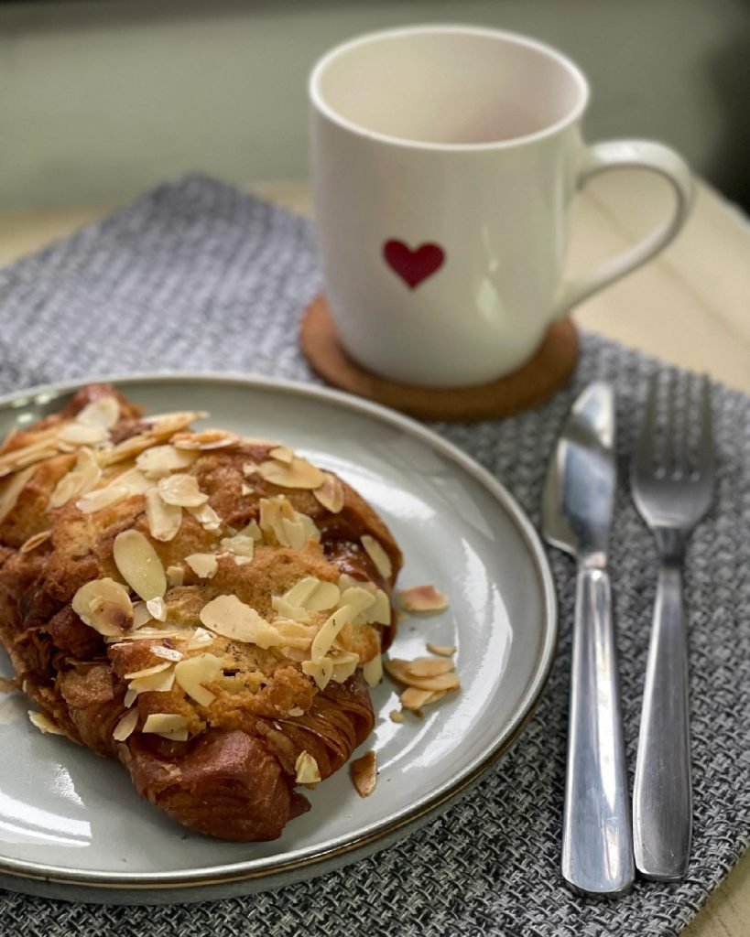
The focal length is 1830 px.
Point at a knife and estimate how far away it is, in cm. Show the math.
Position in the image: (591, 651)
Edges: (583, 393), (598, 895)
Size in pixels = √((598 - 583)² + (895 - 393)²) = 502 px
Actual size ≈ 13.0 cm
Depth = focal length · actual size / size in pixels = 1830 · 13.0 / 502 = 47.4 cm
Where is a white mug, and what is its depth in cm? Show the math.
Position in the image: (459, 197)
Edges: (452, 385), (461, 28)
Size in pixels = √((461 - 452)² + (385 - 28)²) = 357 px
Actual size ≈ 11.1 cm
Depth = focal length · actual size / size in pixels = 1830 · 11.1 / 357 = 56.9 cm
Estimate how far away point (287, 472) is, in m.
0.474
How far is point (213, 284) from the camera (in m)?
0.641
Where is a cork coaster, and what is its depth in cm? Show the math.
Position in the image: (439, 398)
Edges: (309, 362), (560, 385)
Size in pixels = √((560 - 309)² + (385 - 362)²) = 252 px
Actual size ≈ 8.1 cm
Depth = focal length · actual size / size in pixels = 1830 · 8.1 / 252 = 58.8 cm
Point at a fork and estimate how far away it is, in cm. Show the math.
Position in the image: (664, 694)
Edges: (660, 881), (675, 382)
Size in pixels = √((675 - 660)² + (881 - 382)²) = 499 px
Actual size ≈ 13.2 cm
Depth = focal length · actual size / size in pixels = 1830 · 13.2 / 499 = 48.4 cm
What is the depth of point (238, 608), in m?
0.440
